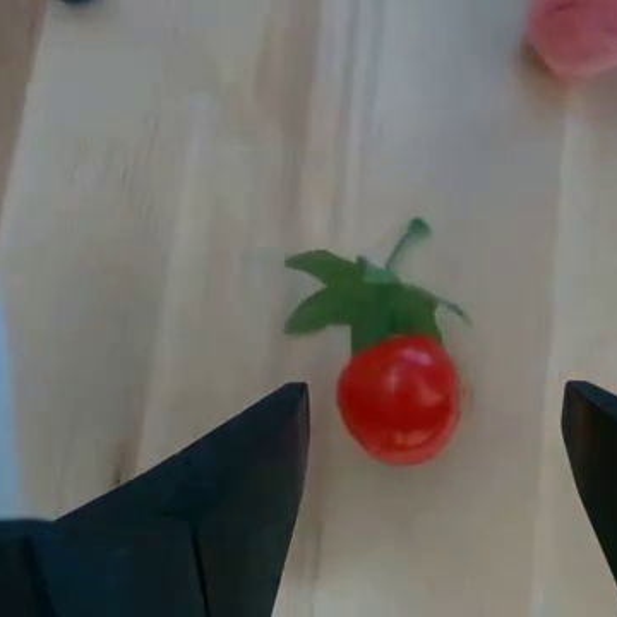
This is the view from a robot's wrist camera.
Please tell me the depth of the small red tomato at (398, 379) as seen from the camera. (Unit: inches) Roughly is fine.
4 in
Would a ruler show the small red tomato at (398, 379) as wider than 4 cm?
no
